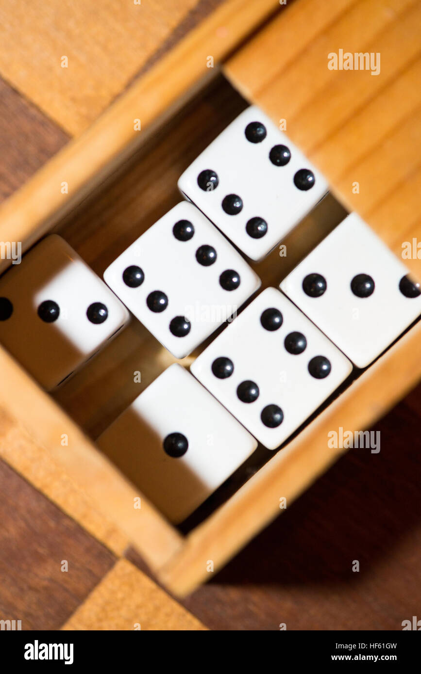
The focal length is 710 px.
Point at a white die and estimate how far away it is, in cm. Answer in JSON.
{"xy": [271, 367], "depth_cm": 9.4}
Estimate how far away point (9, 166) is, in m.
0.10
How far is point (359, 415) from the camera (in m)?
0.08
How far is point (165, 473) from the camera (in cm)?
9.1
